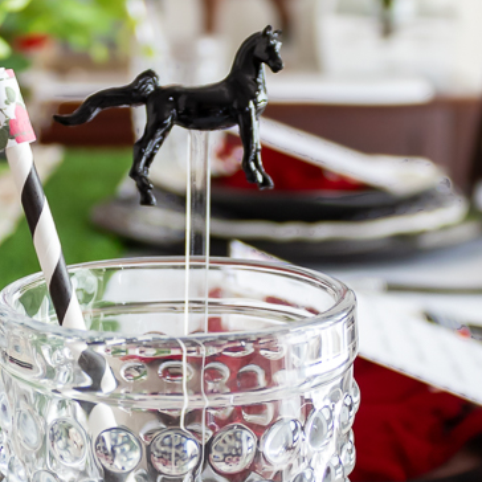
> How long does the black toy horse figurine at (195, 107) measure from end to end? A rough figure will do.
2 in
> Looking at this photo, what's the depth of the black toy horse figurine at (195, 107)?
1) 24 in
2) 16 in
2
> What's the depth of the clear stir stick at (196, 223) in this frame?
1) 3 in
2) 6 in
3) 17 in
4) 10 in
3
